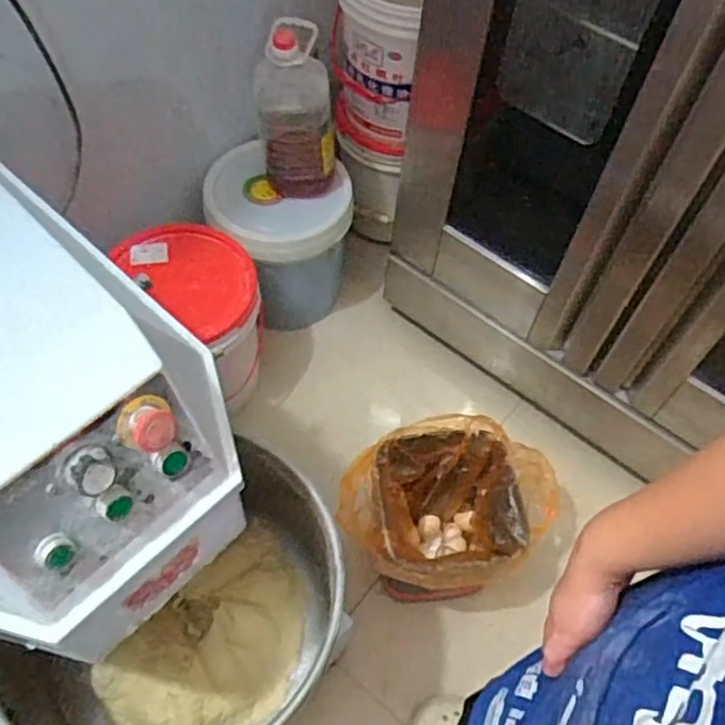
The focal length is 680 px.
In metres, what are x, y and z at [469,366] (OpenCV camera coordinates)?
(0.255, 0.009, 1.620)

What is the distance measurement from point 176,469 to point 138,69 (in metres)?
0.955

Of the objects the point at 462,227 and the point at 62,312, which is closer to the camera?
the point at 62,312

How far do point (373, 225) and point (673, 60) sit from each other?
89.9 cm

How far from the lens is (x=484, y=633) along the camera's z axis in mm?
1286

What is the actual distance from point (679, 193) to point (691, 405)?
37.8cm

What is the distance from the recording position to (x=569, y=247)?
118.8 centimetres

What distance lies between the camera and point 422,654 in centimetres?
125.3

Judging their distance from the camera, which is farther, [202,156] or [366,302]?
[366,302]

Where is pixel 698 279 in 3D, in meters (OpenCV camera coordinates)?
(0.517, -0.127, 1.048)

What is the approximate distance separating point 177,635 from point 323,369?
727 millimetres

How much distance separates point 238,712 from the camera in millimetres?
945

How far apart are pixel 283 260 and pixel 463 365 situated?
50.3 centimetres

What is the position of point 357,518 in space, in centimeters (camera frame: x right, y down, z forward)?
(-0.8, 27.1, 118.1)

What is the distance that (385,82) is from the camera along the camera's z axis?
4.643ft

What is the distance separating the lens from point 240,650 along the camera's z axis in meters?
0.981

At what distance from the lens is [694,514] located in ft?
1.388

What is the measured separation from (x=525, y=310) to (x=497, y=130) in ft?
1.126

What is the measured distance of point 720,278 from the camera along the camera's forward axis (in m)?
1.029

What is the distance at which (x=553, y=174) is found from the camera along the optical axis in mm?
1170

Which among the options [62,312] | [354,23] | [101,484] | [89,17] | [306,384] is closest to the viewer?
[101,484]

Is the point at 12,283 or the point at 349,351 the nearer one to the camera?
the point at 12,283

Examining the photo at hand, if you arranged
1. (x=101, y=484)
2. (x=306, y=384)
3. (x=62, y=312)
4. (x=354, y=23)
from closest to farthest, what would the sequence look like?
1. (x=101, y=484)
2. (x=62, y=312)
3. (x=354, y=23)
4. (x=306, y=384)
